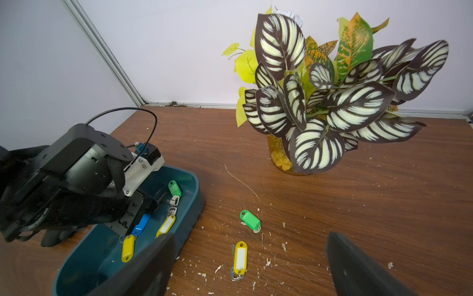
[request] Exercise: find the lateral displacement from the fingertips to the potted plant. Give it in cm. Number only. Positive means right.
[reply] 8.3
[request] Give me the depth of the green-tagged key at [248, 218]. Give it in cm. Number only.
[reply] 34.2
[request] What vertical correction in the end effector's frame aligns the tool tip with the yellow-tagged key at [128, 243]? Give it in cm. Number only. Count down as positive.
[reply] 23.5
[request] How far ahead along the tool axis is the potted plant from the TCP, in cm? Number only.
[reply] 12.3
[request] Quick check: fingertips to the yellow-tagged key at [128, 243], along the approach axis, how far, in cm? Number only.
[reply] 16.6
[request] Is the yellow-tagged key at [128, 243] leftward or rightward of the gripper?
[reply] left
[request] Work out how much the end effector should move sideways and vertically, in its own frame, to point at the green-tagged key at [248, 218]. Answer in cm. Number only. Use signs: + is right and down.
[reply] [0.6, 18.5]
